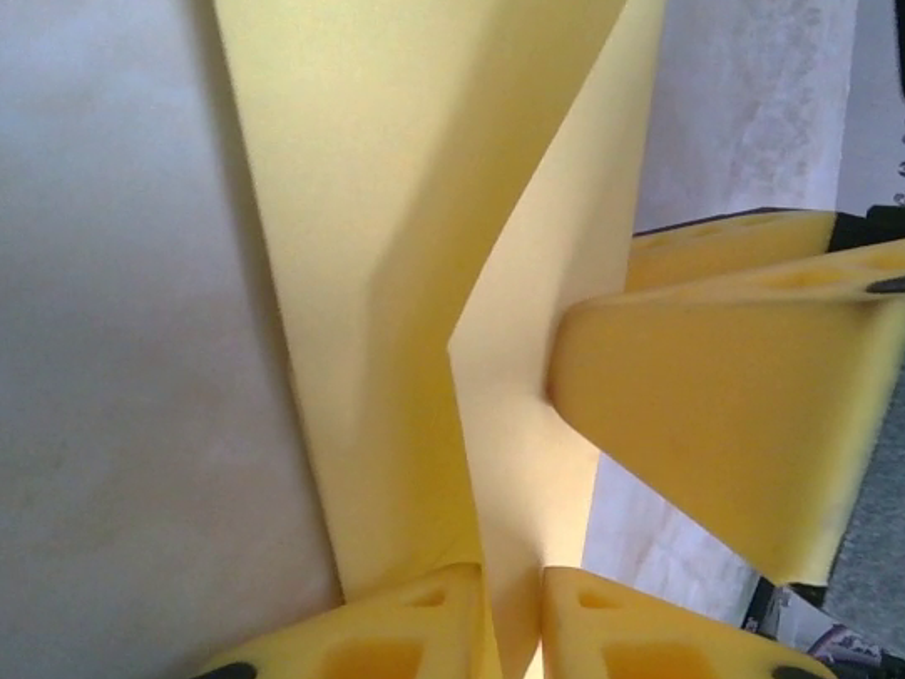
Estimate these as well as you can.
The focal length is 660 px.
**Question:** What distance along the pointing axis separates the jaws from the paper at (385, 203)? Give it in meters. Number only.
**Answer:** 0.009

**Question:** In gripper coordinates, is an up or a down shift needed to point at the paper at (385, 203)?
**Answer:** up

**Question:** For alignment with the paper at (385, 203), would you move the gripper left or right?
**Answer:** left

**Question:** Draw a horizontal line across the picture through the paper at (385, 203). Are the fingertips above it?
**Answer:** no

